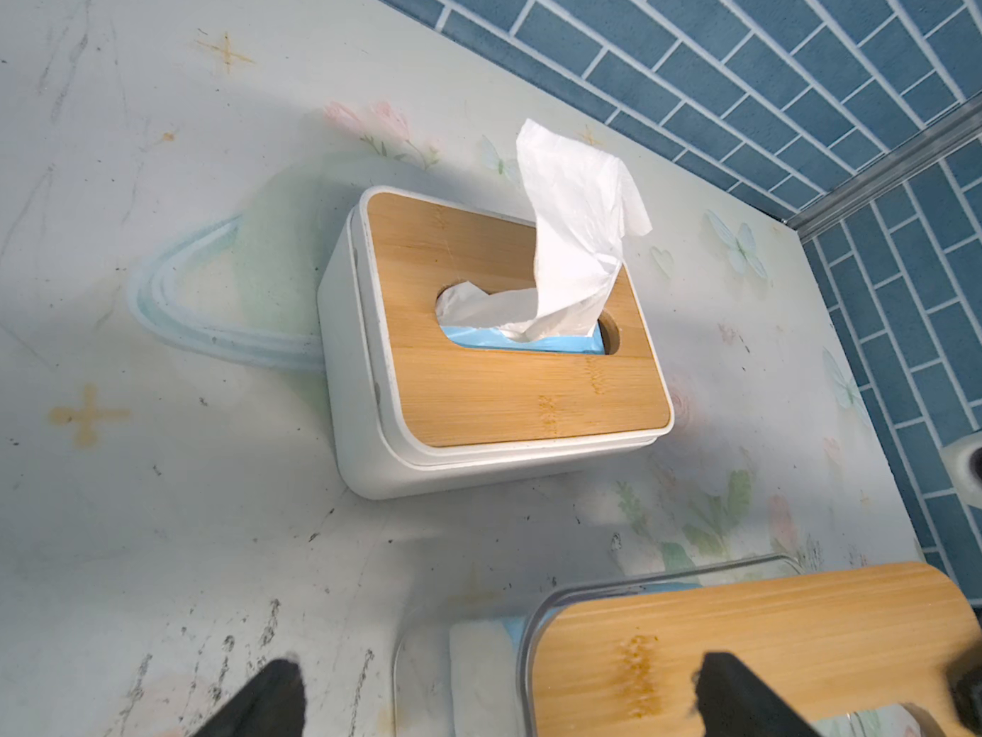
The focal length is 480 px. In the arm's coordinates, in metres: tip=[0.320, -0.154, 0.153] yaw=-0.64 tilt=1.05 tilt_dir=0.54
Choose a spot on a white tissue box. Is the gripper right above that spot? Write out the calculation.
White tissue box: pixel (447, 417)
Spot straight below the gripper: (314, 654)
Gap right in the image ≈ 0.020 m
Gap up in the image ≈ 0.080 m
Image right, in the arm's axes = (cos(yaw), sin(yaw)) = (cos(-0.64), sin(-0.64)) = (0.802, -0.597)
Image up, in the arm's axes = (-sin(yaw), cos(yaw)) = (0.597, 0.802)
Move = gap right × image right + gap up × image up = 0.020 × (0.802, -0.597) + 0.080 × (0.597, 0.802) = (0.064, 0.052) m
New position = tip + move = (0.320, -0.154) + (0.064, 0.052) = (0.384, -0.102) m
Distance to move = √(0.064² + 0.052²) = 0.082 m
Lined up (within 0.02 m)? 0.082 ≥ 0.02, so no
